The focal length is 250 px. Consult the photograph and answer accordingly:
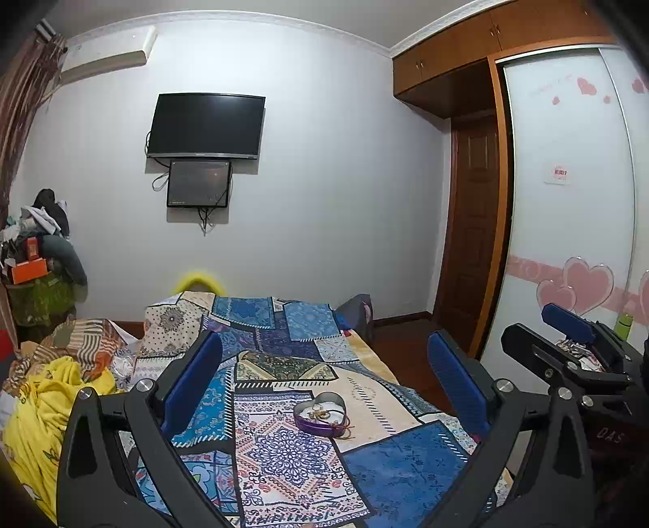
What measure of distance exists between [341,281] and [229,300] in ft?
3.443

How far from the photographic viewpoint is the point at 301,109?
4.904 feet

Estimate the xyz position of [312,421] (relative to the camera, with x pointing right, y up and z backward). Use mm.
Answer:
(-23, -287, -383)

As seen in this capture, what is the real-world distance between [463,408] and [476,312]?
2144 millimetres

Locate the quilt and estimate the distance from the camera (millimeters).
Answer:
(381, 459), 296 millimeters

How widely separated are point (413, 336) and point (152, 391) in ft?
7.196

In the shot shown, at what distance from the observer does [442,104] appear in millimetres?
1677

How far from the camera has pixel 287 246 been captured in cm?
167.6

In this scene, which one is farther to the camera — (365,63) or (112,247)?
(365,63)

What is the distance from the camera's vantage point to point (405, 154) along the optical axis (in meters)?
1.892

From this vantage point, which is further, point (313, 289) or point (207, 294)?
point (313, 289)

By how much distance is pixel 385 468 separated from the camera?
0.275 m

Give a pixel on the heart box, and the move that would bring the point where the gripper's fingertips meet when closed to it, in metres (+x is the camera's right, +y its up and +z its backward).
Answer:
(320, 412), offset (-0.009, -0.246, -0.276)

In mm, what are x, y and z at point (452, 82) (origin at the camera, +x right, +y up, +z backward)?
(915, 1288, -1269)

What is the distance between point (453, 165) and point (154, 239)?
2.504 m

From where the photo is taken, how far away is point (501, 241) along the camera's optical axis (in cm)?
102.2

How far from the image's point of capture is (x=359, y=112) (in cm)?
165.7

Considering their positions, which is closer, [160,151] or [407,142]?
[160,151]

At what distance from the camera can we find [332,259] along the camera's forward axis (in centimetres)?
183.0
